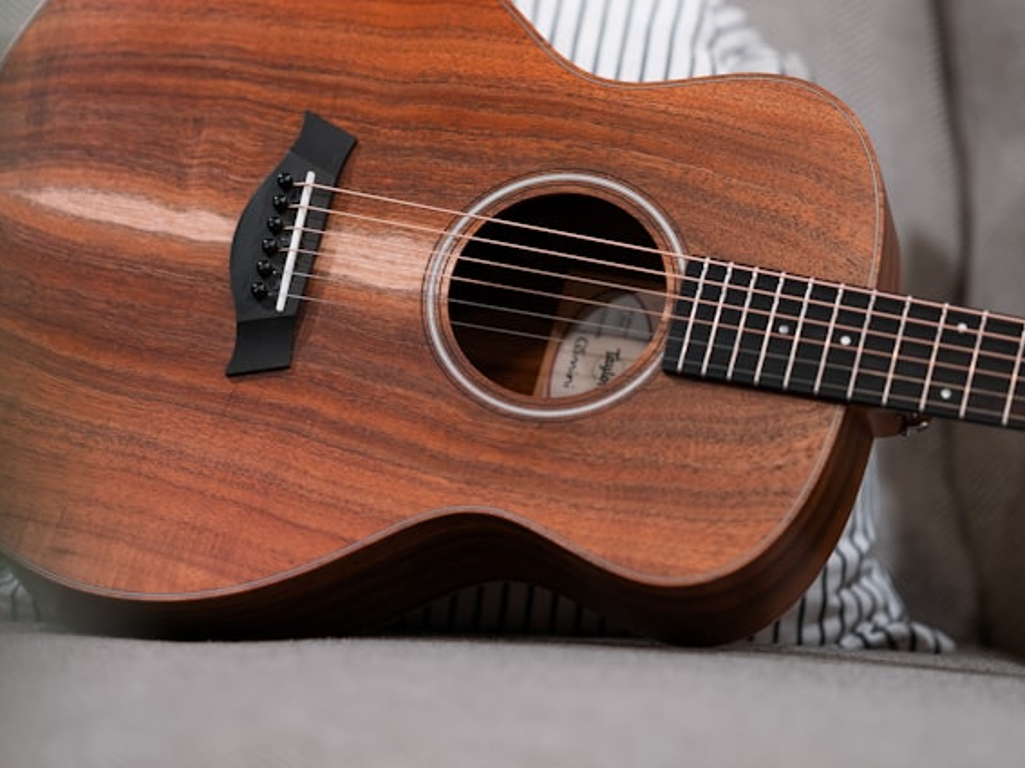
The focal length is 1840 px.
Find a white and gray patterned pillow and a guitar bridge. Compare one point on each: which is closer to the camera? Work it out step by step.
White and gray patterned pillow: at (597, 42), depth ~ 96.8 cm
Guitar bridge: at (282, 246), depth ~ 83.0 cm
Compare the depths: 83.0 < 96.8
Closer: guitar bridge
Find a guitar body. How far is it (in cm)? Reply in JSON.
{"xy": [380, 299], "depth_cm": 82.1}
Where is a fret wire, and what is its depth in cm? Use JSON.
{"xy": [716, 315], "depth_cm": 77.6}
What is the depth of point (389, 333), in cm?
81.4
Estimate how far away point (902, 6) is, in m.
1.122
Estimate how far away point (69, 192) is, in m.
0.855
